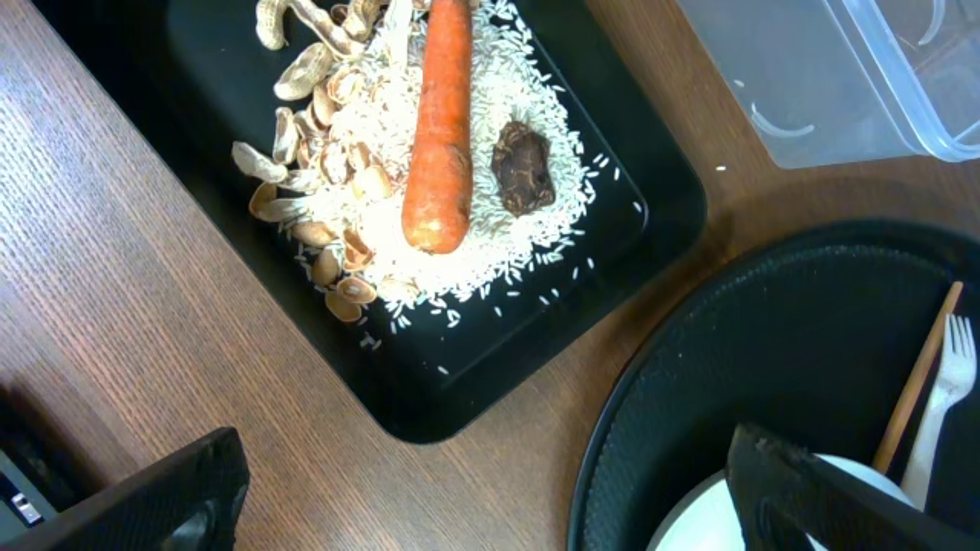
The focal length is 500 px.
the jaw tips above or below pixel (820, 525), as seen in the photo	above
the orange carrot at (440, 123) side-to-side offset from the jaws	left by 0.024 meters
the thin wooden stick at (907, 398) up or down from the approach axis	down
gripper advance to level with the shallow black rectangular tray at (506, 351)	0.148 meters
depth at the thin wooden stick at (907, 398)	0.308 meters
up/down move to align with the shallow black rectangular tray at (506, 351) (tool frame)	down by 0.079 meters
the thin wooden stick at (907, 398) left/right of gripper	right
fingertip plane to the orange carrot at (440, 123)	0.166 meters
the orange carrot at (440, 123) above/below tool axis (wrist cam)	up by 0.035 meters
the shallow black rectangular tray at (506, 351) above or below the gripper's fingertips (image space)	above
